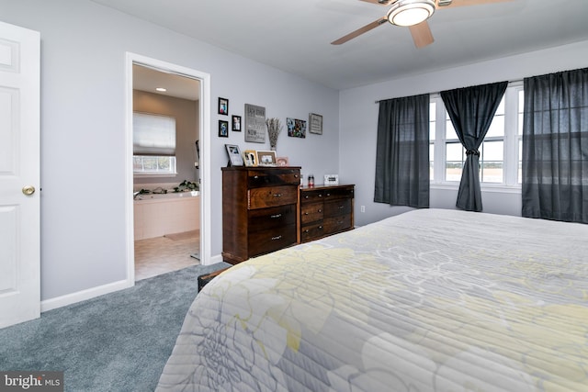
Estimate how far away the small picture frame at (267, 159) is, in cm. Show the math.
Endpoints: (257, 158), (276, 158)
Real span ≈ 25.4 cm
Span in pixels = 276 - 257 = 19 px
Focal length ≈ 280 px
Depth = focal length × real span / span in pixels = 280 × 25.4 / 19 = 374.3 cm
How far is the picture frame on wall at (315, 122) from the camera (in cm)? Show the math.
Endpoints: (315, 113), (315, 134)
Real span ≈ 35.9 cm
Span in pixels = 134 - 113 = 21 px
Depth = focal length × real span / span in pixels = 280 × 35.9 / 21 = 478.7 cm
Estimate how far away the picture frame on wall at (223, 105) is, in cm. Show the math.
Endpoints: (223, 97), (223, 115)
Real span ≈ 21.5 cm
Span in pixels = 115 - 97 = 18 px
Depth = focal length × real span / span in pixels = 280 × 21.5 / 18 = 334.4 cm
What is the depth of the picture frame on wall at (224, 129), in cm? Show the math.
Endpoints: (223, 120), (223, 137)
Real span ≈ 20.8 cm
Span in pixels = 137 - 120 = 17 px
Depth = focal length × real span / span in pixels = 280 × 20.8 / 17 = 342.6 cm
